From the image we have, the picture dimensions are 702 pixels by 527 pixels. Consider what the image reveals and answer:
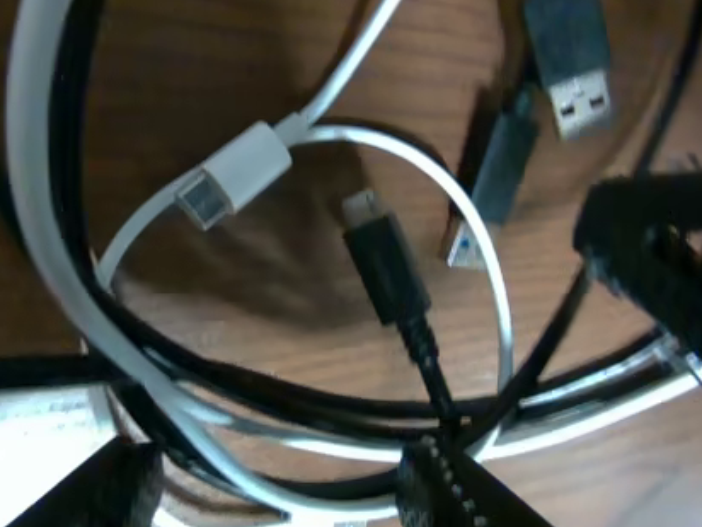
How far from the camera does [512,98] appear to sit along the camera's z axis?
14.3 centimetres

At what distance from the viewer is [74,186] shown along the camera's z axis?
9.0cm

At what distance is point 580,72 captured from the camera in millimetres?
145

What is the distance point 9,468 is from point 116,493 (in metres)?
0.036

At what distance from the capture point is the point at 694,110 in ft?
0.633

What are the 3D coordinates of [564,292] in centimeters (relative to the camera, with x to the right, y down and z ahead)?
(6.6, 0.9, 18.3)

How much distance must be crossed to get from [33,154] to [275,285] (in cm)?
5.6

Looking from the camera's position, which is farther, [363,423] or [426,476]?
[363,423]

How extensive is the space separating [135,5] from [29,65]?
2.1cm

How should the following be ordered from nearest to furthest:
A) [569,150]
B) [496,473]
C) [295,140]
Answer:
1. [295,140]
2. [569,150]
3. [496,473]

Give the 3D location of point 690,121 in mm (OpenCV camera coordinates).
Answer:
(109, -46, 194)

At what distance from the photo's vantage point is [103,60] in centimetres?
8.9

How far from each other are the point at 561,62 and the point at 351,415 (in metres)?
0.099

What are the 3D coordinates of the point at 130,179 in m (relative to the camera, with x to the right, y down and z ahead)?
(-0.041, -0.015, 0.098)

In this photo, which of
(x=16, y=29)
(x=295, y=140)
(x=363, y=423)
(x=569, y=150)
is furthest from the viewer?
(x=569, y=150)

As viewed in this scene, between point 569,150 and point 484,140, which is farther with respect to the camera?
point 569,150

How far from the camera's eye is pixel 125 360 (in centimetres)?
9.9

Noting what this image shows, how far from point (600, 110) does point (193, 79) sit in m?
0.110

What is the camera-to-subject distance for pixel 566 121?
5.99 inches

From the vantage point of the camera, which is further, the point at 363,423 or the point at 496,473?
the point at 496,473

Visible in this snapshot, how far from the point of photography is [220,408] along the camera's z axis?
114 mm

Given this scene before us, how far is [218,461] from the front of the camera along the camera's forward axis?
115 mm
